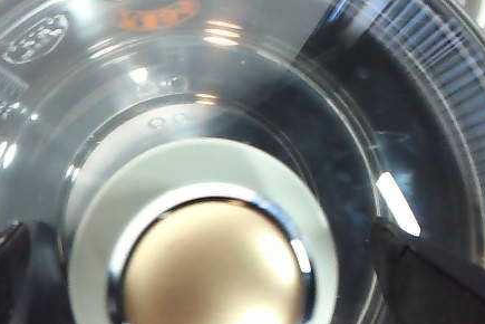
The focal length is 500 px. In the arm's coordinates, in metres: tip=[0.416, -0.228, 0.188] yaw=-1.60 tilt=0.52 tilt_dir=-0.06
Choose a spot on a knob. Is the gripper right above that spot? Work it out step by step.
Knob: at (210, 280)
Going straight down, the gripper lands at: (201, 237)
Gap right in the picture ≈ 0.001 m
Gap up in the picture ≈ -0.009 m
Picture right, in the arm's axes = (cos(yaw), sin(yaw)) = (cos(-1.60), sin(-1.60)) = (-0.029, -1.000)
Picture up, in the arm's axes = (-sin(yaw), cos(yaw)) = (1.000, -0.029)
Move = gap right × picture right + gap up × picture up = 0.001 × (-0.029, -1.000) + (-0.009) × (1.000, -0.029) = (-0.009, -0.001) m
Goal = tip + move = (0.416, -0.228) + (-0.009, -0.001) = (0.407, -0.229) m
Distance to move = √((-0.009)² + (-0.001)²) = 0.009 m
Lined up (within 0.02 m)? 0.009 < 0.02, so yes
